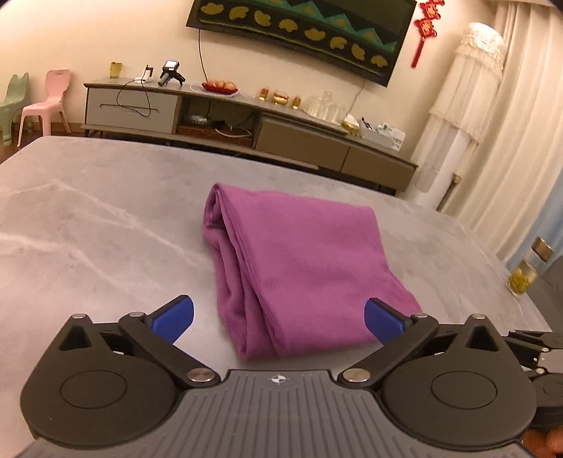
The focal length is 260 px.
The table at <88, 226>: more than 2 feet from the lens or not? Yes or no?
no
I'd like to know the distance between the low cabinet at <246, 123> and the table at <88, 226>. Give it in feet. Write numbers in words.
five feet
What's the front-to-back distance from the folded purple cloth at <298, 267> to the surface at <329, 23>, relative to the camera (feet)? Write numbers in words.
three feet
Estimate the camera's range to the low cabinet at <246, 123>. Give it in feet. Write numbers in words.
five feet
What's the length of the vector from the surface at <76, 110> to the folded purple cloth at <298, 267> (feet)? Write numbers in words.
seven feet
